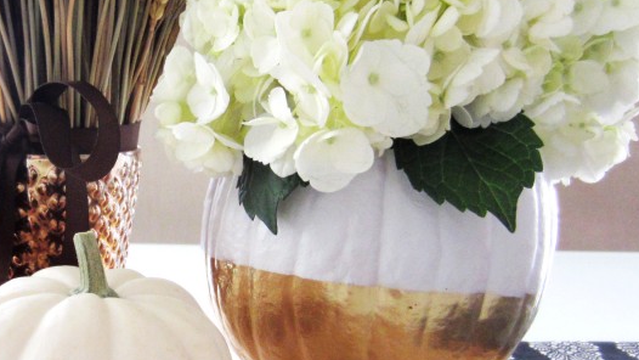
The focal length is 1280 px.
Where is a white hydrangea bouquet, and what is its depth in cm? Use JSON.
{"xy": [417, 32], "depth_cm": 42.7}
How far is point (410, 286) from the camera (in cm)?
45.8
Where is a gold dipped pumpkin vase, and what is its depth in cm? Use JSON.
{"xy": [377, 288], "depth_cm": 45.9}
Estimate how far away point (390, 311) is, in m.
0.461
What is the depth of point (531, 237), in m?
0.467
